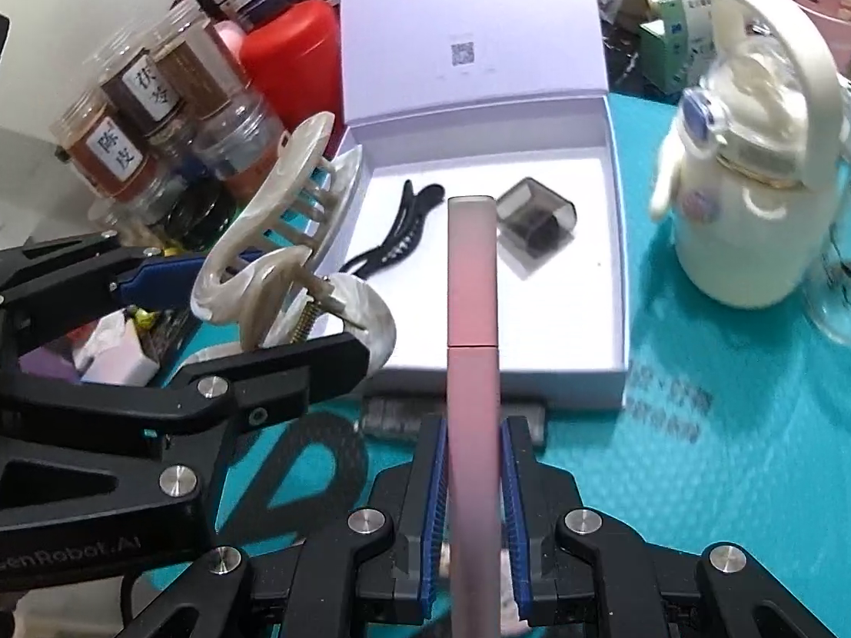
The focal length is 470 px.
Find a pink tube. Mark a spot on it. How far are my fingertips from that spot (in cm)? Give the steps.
Where the fingertips would meet: at (478, 433), depth ~ 12.9 cm
Pink tube: at (473, 363), depth ~ 11.6 cm
Ahead = object depth - fingertip depth = 11.6 - 12.9 = -1.3 cm
Right of the fingertips ~ -0.1 cm
Down from the fingertips ~ -2.2 cm
Distance = sqrt(ahead**2 + right**2 + down**2) = sqrt((-1.3)**2 + (-0.1)**2 + (-2.2)**2) = 2.6 cm
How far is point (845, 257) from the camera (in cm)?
20.1
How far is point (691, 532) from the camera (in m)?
0.223
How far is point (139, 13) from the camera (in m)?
0.303
